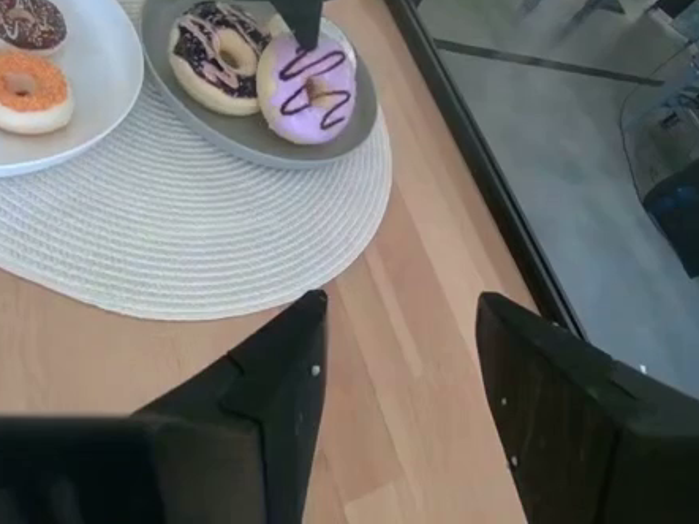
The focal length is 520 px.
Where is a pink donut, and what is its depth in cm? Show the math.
Pixel: (306, 81)
Opposite edges: (306, 53), (306, 143)
Size in the image = 143 − 53 = 90 px
True size ≈ 6.5 cm
Distance from the camera = focal length × true size ÷ size in the image = 520 × 6.5 ÷ 90 = 37.6 cm
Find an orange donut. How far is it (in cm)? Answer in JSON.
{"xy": [21, 97], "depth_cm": 28.2}
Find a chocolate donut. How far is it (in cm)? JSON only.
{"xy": [18, 19], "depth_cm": 30.7}
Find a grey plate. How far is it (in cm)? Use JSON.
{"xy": [242, 135], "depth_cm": 37.0}
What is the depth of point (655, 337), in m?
2.063
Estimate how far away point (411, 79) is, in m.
0.532
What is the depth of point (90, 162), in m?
0.311
